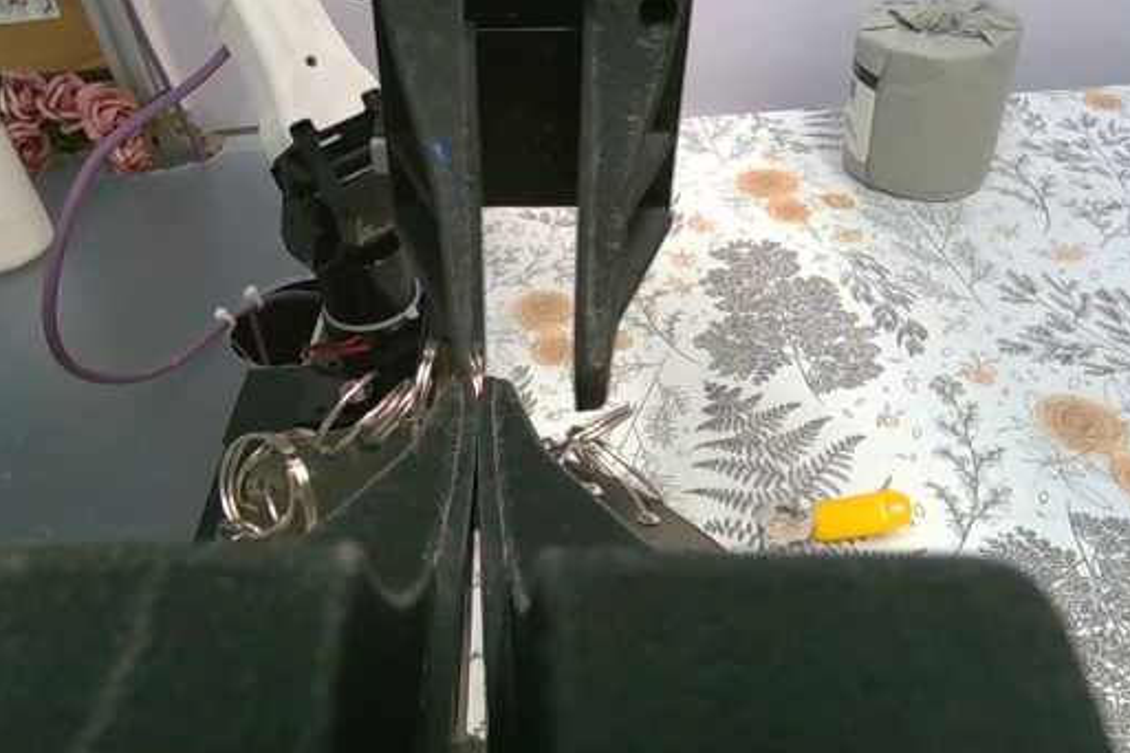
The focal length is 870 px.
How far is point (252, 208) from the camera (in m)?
0.731
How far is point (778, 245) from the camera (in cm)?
59.6
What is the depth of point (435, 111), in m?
0.176
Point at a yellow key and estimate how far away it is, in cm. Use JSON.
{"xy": [871, 514], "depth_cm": 40.1}
